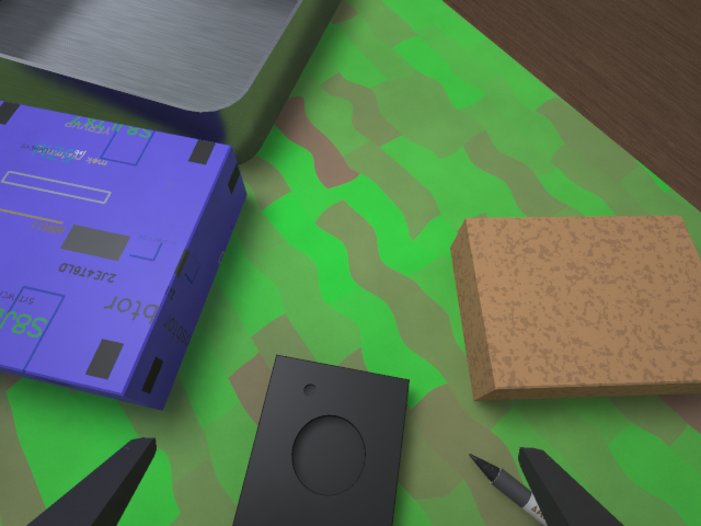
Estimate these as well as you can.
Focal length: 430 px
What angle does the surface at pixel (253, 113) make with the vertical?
0°
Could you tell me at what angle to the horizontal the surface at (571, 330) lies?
0°
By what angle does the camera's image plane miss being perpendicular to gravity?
26°
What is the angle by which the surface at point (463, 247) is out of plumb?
0°
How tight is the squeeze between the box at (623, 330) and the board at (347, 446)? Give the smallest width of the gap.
3 cm
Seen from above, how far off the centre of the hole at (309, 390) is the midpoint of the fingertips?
3 cm
